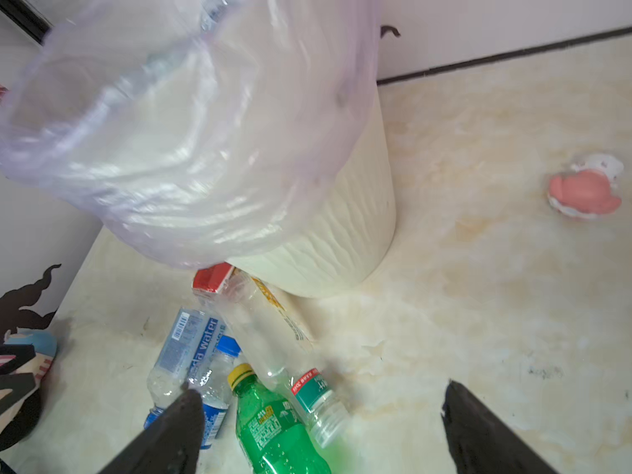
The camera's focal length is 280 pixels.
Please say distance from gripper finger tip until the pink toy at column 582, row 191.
It's 13.5 inches.

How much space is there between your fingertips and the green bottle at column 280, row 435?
9.1 inches away.

